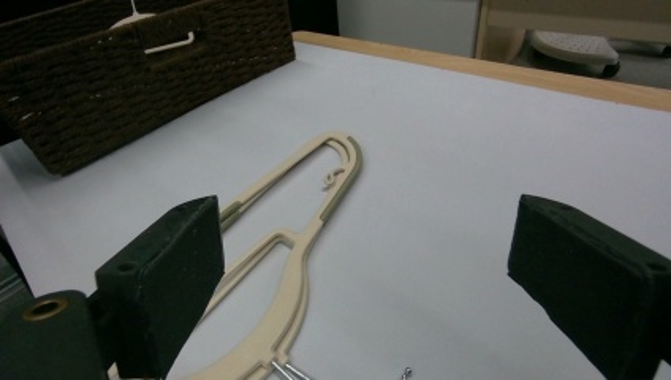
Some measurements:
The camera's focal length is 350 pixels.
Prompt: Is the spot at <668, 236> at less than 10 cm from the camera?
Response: No

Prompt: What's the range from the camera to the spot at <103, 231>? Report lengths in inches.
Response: 12 in

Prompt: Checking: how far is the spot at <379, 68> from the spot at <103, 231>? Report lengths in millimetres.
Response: 395 mm

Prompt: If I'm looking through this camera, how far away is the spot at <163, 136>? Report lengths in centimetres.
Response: 43 cm

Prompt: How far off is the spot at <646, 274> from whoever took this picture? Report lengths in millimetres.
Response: 61 mm

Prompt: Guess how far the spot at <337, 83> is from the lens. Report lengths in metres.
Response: 0.48 m

